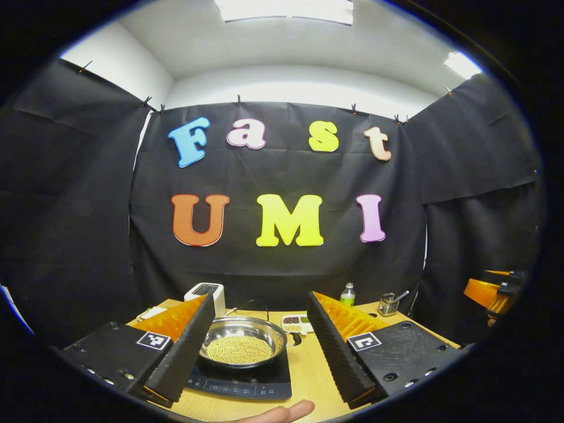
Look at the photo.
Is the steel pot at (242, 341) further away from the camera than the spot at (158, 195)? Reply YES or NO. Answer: NO
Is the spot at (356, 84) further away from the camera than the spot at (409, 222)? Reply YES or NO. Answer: YES
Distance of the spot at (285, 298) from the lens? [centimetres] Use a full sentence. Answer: The spot at (285, 298) has a depth from the camera of 85.6 centimetres.
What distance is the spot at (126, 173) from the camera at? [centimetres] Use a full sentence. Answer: The z-distance from the camera to the spot at (126, 173) is 78.2 centimetres.
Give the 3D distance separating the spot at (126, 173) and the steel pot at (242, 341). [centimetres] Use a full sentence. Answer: The Euclidean distance from the spot at (126, 173) to the steel pot at (242, 341) measures 110.2 centimetres.
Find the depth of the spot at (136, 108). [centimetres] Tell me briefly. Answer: The scene depth at the spot at (136, 108) is 78.9 centimetres.
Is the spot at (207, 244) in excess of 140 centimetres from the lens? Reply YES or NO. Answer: NO
